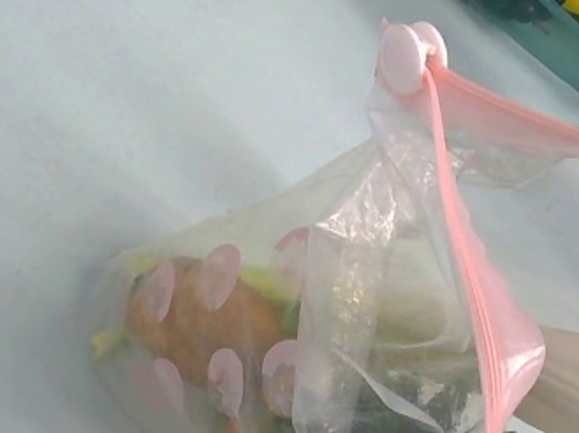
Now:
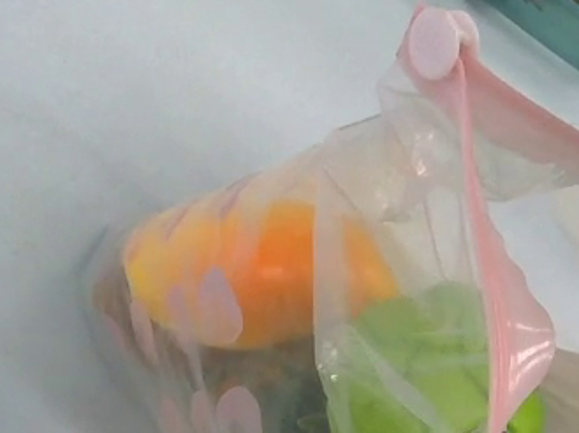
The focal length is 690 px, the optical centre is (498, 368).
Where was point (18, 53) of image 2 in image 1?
[23, 68]
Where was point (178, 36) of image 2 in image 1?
[187, 52]
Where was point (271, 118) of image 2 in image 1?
[279, 139]
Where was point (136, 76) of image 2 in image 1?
[143, 94]
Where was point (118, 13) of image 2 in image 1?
[127, 28]
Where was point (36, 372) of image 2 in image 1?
[34, 400]
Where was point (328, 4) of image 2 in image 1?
[338, 23]
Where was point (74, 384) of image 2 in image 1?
[74, 413]
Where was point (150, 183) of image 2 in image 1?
[155, 205]
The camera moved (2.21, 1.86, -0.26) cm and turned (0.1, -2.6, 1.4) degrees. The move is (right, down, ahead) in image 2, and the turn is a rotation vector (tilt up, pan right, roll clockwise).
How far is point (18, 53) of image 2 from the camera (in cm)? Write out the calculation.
Same point in image 1: (23, 68)
Lens distortion: too large to triangulate
Depth ≈ 33.1 cm
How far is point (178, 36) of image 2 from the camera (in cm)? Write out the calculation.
Same point in image 1: (187, 52)
Lens distortion: small
Corrected for the turn = (187, 52) rotated by (-0.1, 2.6, -1.4) degrees = (217, 67)
Parallax in x = 217 - 178 = 39 px
Pixels from centre = 217 - 498 = -281 px
Depth = (focal length * move right - pixels from centre * move ahead) / parallax = (690 * 2.21 - (-281) * (-0.26)) / 39 = (1524.9 - 73.06) / 39 = 1451.84 / 39 = 37.2 cm
